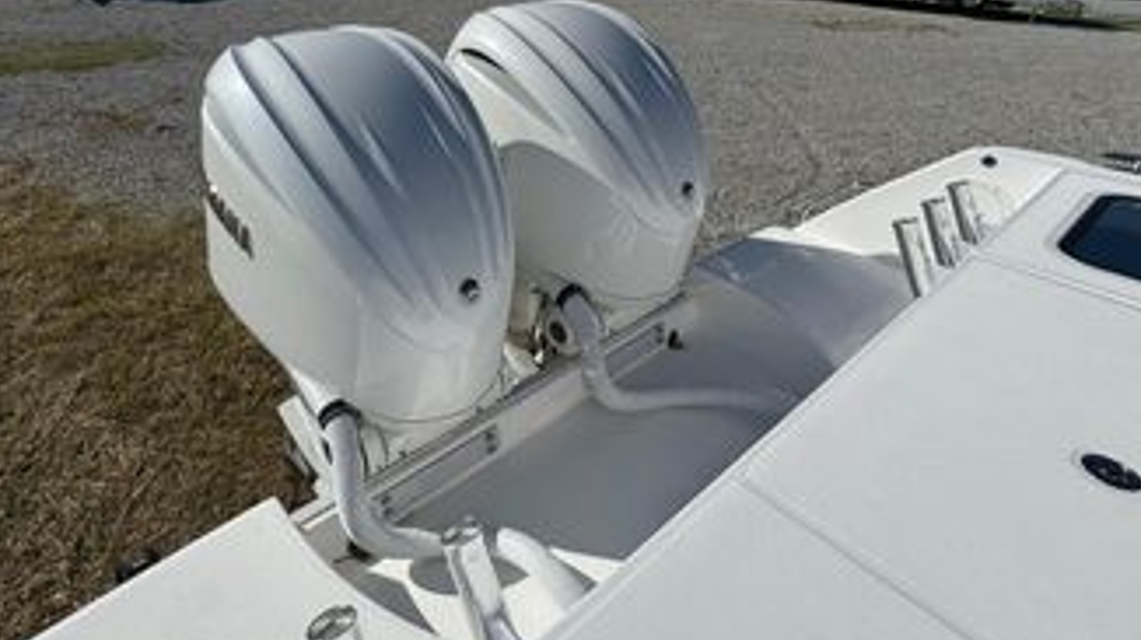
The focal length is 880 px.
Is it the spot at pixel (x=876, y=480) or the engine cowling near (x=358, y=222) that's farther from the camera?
The engine cowling near (x=358, y=222)

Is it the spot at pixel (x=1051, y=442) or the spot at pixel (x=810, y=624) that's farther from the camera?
The spot at pixel (x=1051, y=442)

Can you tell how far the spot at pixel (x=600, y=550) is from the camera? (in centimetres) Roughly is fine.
162 cm

